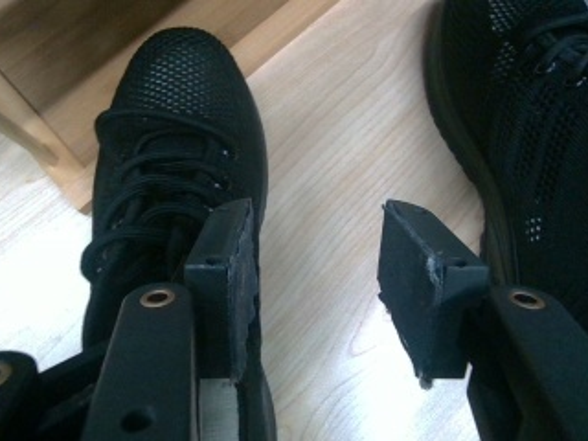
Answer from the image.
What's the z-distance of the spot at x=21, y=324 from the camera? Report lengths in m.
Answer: The spot at x=21, y=324 sits about 0.236 m away.
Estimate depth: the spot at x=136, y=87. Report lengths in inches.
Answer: Close to 8.1 in.
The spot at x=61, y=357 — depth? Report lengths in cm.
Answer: Estimated at 23.1 cm.
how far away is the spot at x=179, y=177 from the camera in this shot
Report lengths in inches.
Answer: Roughly 6.8 in from the viewpoint.
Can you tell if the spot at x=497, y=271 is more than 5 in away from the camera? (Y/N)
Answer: Y
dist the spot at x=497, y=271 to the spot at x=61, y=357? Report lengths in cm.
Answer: It's about 25.7 cm.
